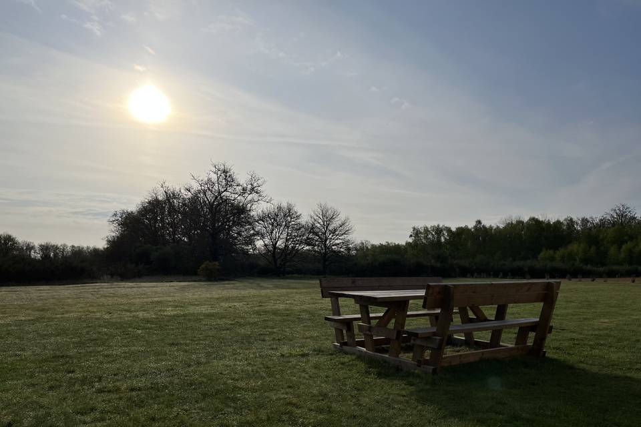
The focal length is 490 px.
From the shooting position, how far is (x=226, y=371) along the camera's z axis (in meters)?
6.07

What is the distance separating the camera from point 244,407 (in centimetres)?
464

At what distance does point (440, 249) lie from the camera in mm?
67625

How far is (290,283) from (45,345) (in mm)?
29422

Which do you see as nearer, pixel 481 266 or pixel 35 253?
pixel 35 253

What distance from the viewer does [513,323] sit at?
275 inches

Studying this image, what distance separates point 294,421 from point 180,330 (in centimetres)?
586

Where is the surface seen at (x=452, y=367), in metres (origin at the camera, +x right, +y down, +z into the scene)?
(1.71, 1.99, 6.35)

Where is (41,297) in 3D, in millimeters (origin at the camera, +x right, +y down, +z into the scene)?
(-10877, 3296, 19156)

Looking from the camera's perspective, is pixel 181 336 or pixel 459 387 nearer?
pixel 459 387

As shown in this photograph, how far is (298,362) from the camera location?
6.64m

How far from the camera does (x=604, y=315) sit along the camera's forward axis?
1290 centimetres

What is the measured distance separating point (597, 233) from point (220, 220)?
42682 mm

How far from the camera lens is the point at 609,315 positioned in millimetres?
12914

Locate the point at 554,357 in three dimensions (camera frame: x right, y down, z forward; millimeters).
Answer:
(3462, 2138, 7262)

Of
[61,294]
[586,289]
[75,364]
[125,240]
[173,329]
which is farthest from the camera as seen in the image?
[125,240]

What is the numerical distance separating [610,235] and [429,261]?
65.0ft

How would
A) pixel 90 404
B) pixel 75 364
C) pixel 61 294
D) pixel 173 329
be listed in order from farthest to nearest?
pixel 61 294, pixel 173 329, pixel 75 364, pixel 90 404

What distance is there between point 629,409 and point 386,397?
2361mm

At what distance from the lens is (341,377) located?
19.1ft

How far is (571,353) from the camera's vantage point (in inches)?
301

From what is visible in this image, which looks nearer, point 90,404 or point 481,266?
point 90,404

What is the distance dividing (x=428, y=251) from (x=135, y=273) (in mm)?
36450
